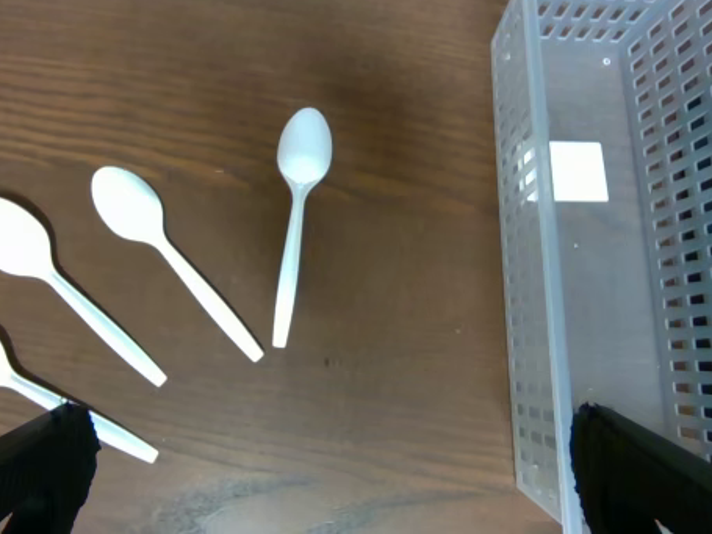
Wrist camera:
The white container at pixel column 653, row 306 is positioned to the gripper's right.
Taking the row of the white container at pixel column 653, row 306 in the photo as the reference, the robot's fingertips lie below it.
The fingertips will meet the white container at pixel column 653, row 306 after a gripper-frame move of 22.3 cm right, 11.2 cm down and 22.4 cm forward.
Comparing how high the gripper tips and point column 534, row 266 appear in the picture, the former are lower.
